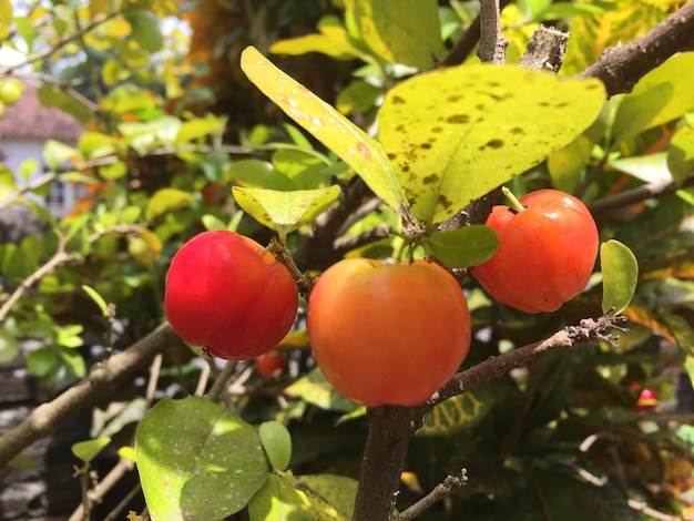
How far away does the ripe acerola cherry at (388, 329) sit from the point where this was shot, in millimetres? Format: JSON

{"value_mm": 123}

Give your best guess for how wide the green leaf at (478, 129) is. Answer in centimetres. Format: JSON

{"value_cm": 1.9}

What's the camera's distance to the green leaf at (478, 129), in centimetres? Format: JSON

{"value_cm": 12.4}

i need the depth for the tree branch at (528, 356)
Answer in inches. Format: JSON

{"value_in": 5.7}

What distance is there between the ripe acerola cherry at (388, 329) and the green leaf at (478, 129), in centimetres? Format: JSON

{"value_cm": 3.3}

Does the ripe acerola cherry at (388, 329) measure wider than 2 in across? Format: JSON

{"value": false}

